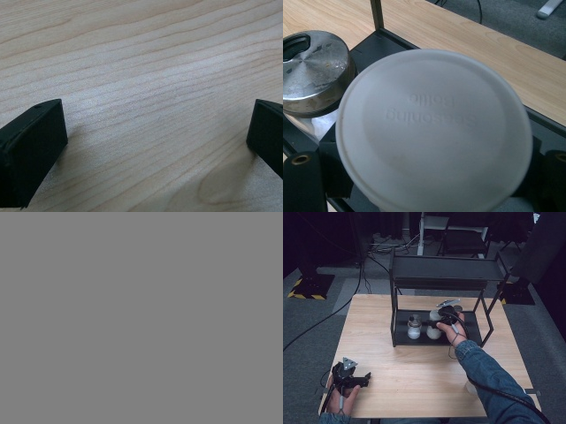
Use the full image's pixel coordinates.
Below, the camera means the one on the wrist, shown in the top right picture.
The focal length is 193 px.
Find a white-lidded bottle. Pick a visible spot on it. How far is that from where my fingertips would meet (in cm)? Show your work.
Where the fingertips would meet: at (415, 117), depth ≈ 11.2 cm
White-lidded bottle: at (434, 132), depth ≈ 6.9 cm
Forward = object depth − fingertip depth = 6.9 − 11.2 = -4.3 cm
Right of the fingertips ≈ 0.3 cm
Down from the fingertips ≈ 0.3 cm
Distance = √(forward² + right² + down²) = √((-4.3)² + 0.3² + 0.3²) = 4.3 cm
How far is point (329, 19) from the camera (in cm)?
31.8
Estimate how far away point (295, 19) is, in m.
0.32
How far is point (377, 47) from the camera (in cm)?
26.4
